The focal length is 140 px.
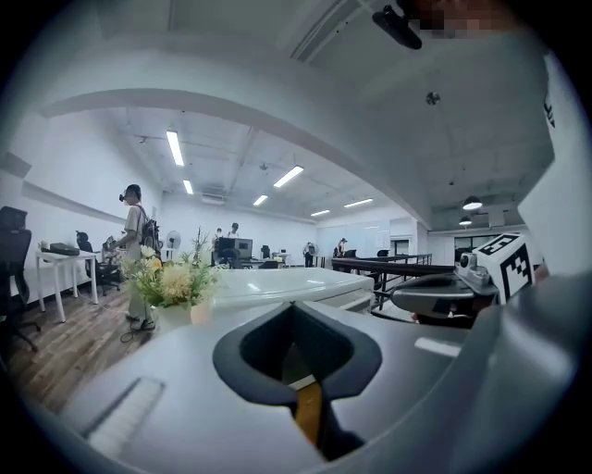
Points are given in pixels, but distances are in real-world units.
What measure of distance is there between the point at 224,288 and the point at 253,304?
0.235ft

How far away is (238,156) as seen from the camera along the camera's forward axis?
3.195 metres

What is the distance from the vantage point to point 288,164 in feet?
11.823

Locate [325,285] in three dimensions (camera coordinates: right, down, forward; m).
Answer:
(0.070, 0.110, 0.287)

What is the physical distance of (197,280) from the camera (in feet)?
0.676

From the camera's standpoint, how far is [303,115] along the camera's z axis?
107.3cm

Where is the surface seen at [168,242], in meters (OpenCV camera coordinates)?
(-4.402, 0.251, 3.982)

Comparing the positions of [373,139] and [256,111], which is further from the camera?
[373,139]

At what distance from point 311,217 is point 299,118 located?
4677 millimetres

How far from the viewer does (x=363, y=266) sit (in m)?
1.057

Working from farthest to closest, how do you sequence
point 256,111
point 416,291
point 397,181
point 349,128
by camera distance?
point 397,181
point 349,128
point 256,111
point 416,291

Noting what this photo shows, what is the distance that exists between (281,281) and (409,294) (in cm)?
24.2

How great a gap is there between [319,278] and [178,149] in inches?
125.26

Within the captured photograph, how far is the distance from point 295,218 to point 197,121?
4432 mm

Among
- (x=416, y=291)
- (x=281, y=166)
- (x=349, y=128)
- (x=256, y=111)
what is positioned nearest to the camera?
(x=416, y=291)

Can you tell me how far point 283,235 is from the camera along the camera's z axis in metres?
5.515

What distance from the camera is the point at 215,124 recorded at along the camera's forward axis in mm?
2058

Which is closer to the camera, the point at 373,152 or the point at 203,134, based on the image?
the point at 373,152

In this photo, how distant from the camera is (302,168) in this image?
2.797 m

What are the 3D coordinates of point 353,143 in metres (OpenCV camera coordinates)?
(0.742, -1.113, 1.443)

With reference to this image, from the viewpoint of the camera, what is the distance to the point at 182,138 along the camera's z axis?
86.24 inches

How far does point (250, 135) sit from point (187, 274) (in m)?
3.199

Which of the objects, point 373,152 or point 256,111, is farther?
point 373,152
